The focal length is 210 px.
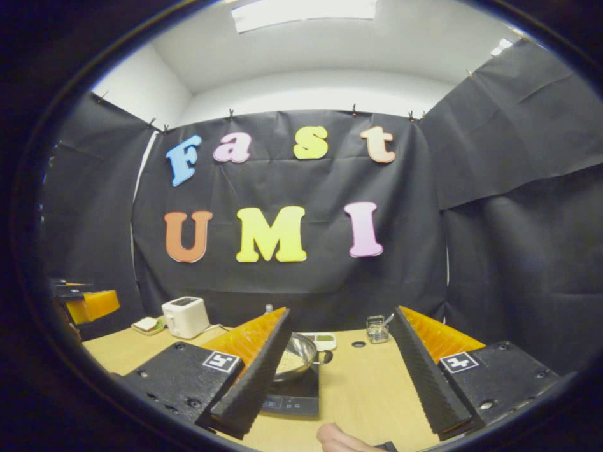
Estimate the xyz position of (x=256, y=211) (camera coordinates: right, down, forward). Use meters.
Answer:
(-0.244, -0.090, 1.074)

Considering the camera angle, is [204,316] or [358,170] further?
[358,170]

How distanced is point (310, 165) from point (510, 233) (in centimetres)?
104.5

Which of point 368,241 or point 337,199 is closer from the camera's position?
point 368,241

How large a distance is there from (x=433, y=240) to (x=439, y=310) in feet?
1.422

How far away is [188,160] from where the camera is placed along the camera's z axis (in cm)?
117.2

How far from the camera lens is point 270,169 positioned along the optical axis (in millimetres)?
1127

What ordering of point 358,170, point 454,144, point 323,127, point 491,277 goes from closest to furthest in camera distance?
point 491,277, point 454,144, point 358,170, point 323,127

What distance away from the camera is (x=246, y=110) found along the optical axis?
4.216 ft

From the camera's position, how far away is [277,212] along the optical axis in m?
1.064

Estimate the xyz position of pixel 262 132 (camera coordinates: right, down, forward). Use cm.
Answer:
(-28.1, -68.3, 119.6)

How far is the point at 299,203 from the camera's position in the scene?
1.065 metres

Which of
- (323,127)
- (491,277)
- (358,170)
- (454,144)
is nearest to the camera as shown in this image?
(491,277)

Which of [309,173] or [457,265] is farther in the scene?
[309,173]

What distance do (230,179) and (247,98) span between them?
0.894 metres

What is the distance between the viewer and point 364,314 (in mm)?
884

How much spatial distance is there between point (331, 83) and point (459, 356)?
6.536ft

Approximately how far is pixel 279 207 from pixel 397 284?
2.454 ft

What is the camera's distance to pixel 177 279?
3.244 ft

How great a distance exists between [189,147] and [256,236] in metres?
0.925

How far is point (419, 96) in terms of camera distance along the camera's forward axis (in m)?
1.188

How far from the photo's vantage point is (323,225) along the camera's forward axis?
1.017 m

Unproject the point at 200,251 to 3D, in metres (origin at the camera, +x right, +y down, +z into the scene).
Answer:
(-0.565, 0.148, 1.019)
